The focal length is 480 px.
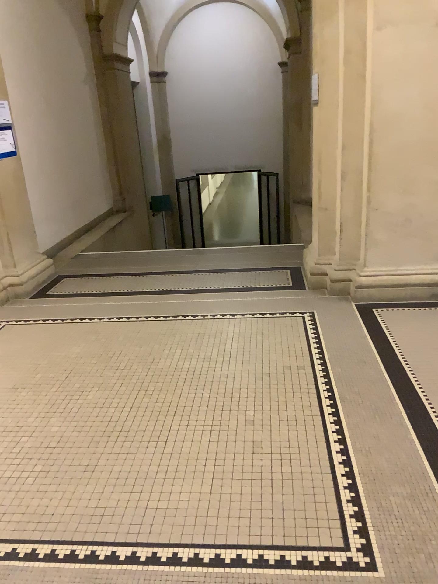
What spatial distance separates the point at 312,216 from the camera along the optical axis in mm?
4508

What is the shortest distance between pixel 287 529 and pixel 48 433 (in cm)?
139

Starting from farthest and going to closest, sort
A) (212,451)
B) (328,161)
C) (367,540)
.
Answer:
(328,161), (212,451), (367,540)

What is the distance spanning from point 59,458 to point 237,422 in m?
0.92

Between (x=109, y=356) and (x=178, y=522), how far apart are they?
1.66m

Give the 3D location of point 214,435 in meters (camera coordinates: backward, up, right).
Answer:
(-2.50, -0.77, -0.02)

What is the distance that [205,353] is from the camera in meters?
3.38

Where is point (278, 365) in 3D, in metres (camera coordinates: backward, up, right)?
(-3.14, -0.51, 0.39)

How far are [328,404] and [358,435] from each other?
30 centimetres

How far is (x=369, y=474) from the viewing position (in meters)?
2.15

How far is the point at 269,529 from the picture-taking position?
6.26 feet

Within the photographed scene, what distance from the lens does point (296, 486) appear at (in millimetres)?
2117

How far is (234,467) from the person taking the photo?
226 cm

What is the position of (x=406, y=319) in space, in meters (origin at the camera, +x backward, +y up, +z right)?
(-3.59, -0.25, 1.39)

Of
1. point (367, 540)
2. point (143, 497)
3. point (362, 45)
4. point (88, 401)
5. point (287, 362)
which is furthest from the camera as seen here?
point (362, 45)

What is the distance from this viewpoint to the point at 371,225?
3951 millimetres

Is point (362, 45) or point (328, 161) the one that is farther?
point (328, 161)

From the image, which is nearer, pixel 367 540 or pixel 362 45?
pixel 367 540

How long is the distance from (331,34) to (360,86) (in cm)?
51

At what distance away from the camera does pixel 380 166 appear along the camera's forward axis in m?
3.78

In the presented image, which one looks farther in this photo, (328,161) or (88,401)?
(328,161)

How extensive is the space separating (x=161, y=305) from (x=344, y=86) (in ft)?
7.67

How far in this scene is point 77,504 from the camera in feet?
6.91
